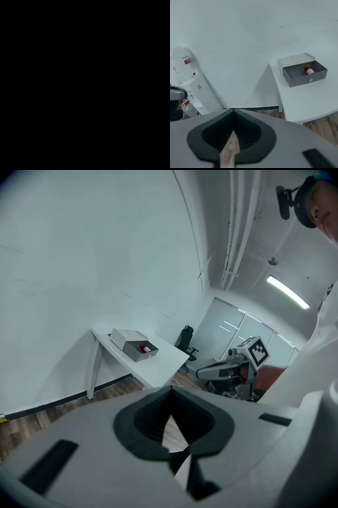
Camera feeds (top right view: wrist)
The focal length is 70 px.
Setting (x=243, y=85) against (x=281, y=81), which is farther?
(x=243, y=85)

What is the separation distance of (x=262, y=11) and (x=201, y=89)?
3.439 feet

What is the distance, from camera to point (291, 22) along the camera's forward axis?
490 mm

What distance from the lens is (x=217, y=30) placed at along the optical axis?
508 millimetres

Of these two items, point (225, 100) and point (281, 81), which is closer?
point (281, 81)

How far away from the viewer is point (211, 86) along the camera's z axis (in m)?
0.908

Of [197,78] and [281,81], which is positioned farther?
[197,78]

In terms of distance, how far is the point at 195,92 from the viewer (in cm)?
66.2

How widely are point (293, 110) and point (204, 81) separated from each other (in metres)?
0.972

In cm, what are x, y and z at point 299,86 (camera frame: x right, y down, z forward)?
(24.0, 1.7, 37.6)

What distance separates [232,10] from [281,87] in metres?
0.706

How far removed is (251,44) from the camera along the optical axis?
60.7 centimetres

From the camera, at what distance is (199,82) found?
2.404 ft

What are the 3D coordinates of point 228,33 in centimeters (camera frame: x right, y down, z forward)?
(-21.2, -45.7, 53.9)

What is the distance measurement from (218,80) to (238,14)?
2.463 ft

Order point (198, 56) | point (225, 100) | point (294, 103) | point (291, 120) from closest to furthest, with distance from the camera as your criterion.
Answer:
1. point (291, 120)
2. point (294, 103)
3. point (198, 56)
4. point (225, 100)

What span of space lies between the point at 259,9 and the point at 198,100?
1.141m

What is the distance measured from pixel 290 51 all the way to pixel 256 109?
896mm

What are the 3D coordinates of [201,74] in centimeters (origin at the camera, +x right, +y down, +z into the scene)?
(-67.6, -11.4, 78.9)

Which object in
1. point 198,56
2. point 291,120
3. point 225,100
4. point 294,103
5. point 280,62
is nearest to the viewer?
point 291,120

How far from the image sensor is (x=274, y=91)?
916 millimetres

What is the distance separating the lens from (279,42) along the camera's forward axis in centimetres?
59.6

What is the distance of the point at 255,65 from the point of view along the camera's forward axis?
725mm
